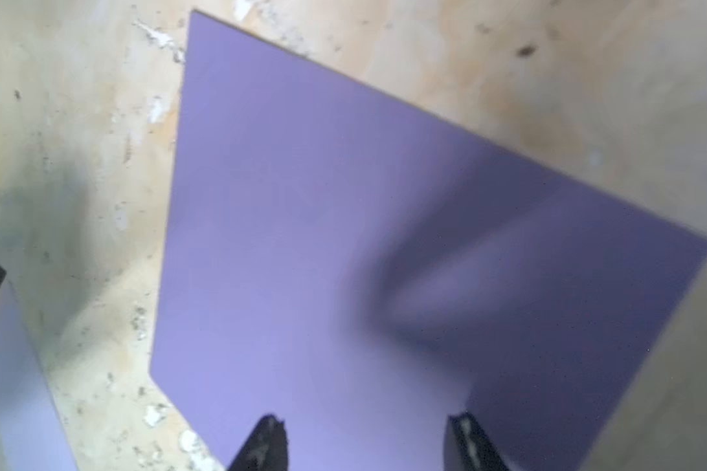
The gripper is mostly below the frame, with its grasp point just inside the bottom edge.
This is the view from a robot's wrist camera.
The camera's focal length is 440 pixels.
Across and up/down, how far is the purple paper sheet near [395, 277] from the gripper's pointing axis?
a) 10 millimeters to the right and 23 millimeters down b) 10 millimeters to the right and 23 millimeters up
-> b)
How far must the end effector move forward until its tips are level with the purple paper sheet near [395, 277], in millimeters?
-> 24 millimeters.
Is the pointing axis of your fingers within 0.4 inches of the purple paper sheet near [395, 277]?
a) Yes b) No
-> b)
